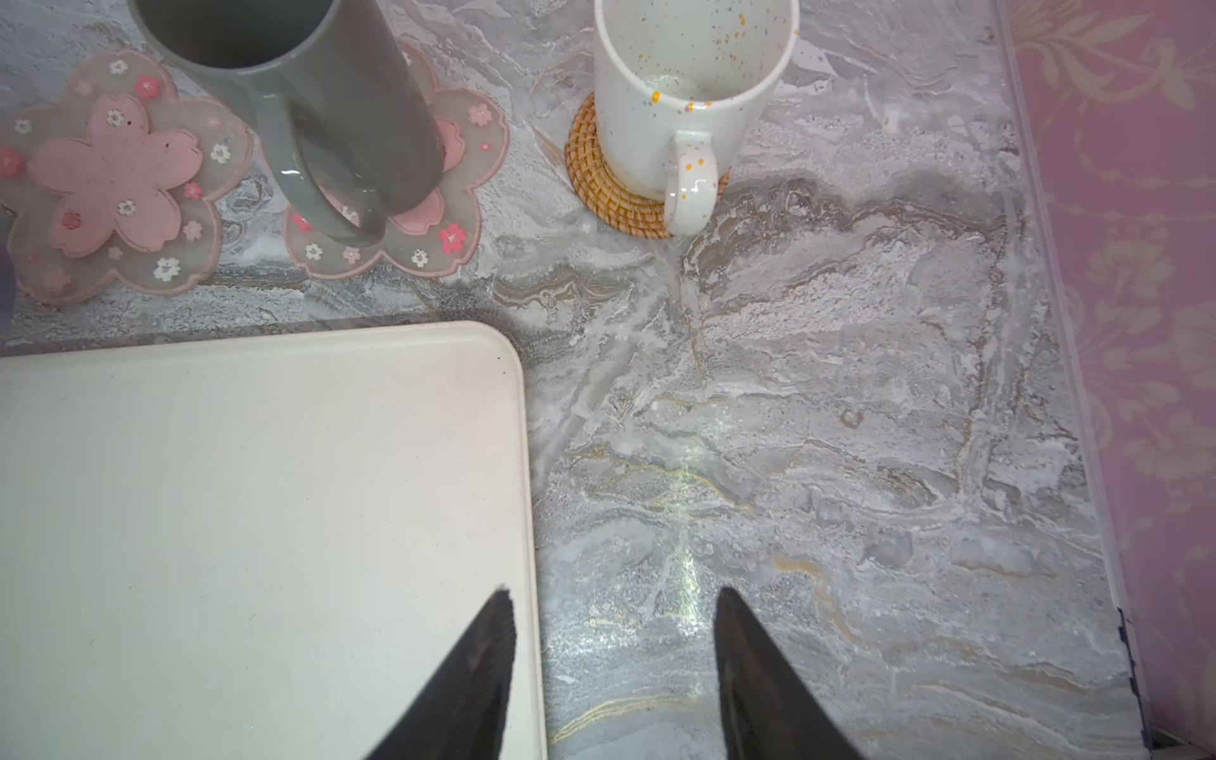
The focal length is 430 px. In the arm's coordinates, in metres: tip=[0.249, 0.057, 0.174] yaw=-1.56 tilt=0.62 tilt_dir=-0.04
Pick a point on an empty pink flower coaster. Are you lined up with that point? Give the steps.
Empty pink flower coaster: pixel (111, 171)
Spot straight below the gripper: (598, 503)
Error right in the picture: about -0.301 m
Error up in the picture: about 0.190 m
Picture right, in the arm's axes = (cos(yaw), sin(yaw)) = (cos(-1.56), sin(-1.56)) = (0.011, -1.000)
Picture up, in the arm's axes = (-sin(yaw), cos(yaw)) = (1.000, 0.011)
Move = error right * picture right + error up * picture up = -0.301 * (0.011, -1.000) + 0.190 * (1.000, 0.011) = (0.187, 0.303) m
Goal = tip + move = (0.249, 0.057) + (0.187, 0.303) = (0.436, 0.360) m
Distance to move = sqrt(0.187^2 + 0.303^2) = 0.356 m
Lined up (within 0.02 m)? 0.356 >= 0.02, so no
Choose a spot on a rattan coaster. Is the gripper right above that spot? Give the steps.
Rattan coaster: pixel (612, 190)
Spot straight below the gripper: (598, 503)
Error right in the picture: about 0.009 m
Error up in the picture: about 0.182 m
Picture right, in the arm's axes = (cos(yaw), sin(yaw)) = (cos(-1.56), sin(-1.56)) = (0.011, -1.000)
Picture up, in the arm's axes = (-sin(yaw), cos(yaw)) = (1.000, 0.011)
Move = error right * picture right + error up * picture up = 0.009 * (0.011, -1.000) + 0.182 * (1.000, 0.011) = (0.182, -0.007) m
Goal = tip + move = (0.249, 0.057) + (0.182, -0.007) = (0.431, 0.050) m
Distance to move = sqrt(0.182^2 + (-0.007)^2) = 0.182 m
Lined up (within 0.02 m)? 0.182 >= 0.02, so no
